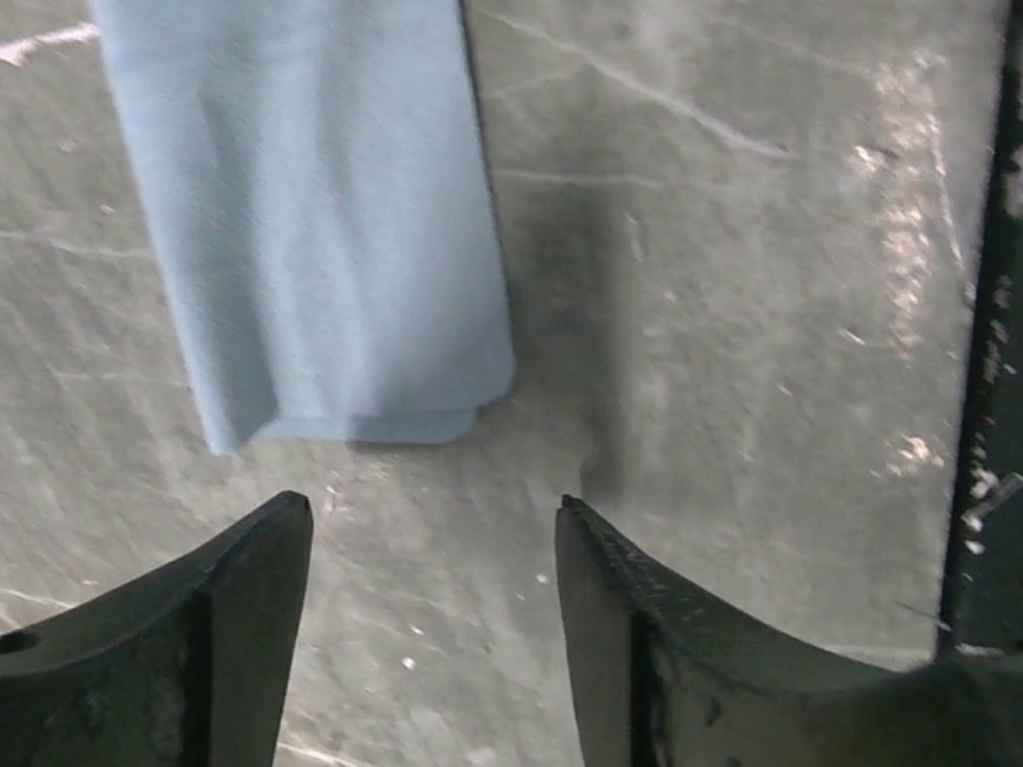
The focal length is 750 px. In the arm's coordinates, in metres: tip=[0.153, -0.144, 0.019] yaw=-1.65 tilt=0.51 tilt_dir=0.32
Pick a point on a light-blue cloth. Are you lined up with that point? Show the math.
Light-blue cloth: pixel (298, 116)
Spot straight below the gripper: (447, 473)
Gap right in the picture ~ -0.028 m
Gap up in the picture ~ 0.072 m
Picture right, in the arm's axes = (cos(yaw), sin(yaw)) = (cos(-1.65), sin(-1.65)) = (-0.079, -0.997)
Picture up, in the arm's axes = (-sin(yaw), cos(yaw)) = (0.997, -0.079)
Move = gap right * picture right + gap up * picture up = -0.028 * (-0.079, -0.997) + 0.072 * (0.997, -0.079) = (0.074, 0.022) m
Target = tip + move = (0.153, -0.144) + (0.074, 0.022) = (0.227, -0.122) m
Length of the move = sqrt(0.074**2 + 0.022**2) = 0.077 m
Lined up (within 0.02 m)? 0.077 >= 0.02, so no
